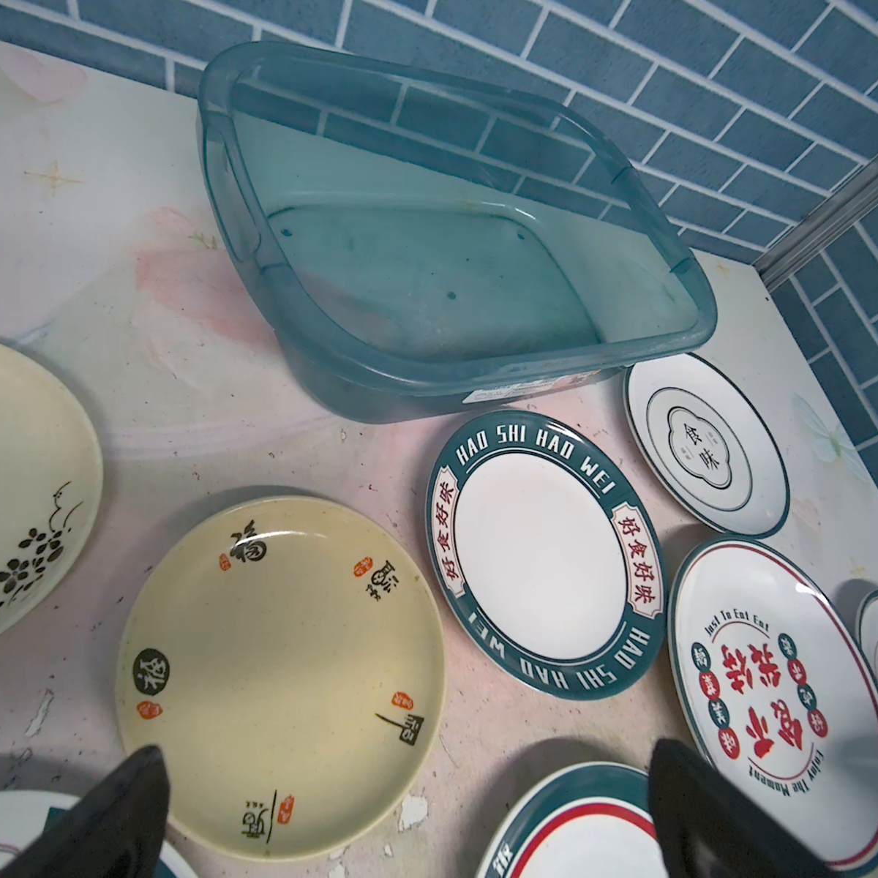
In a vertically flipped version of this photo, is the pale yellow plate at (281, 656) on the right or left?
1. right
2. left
2

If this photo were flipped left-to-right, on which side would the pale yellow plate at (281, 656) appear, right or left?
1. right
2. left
1

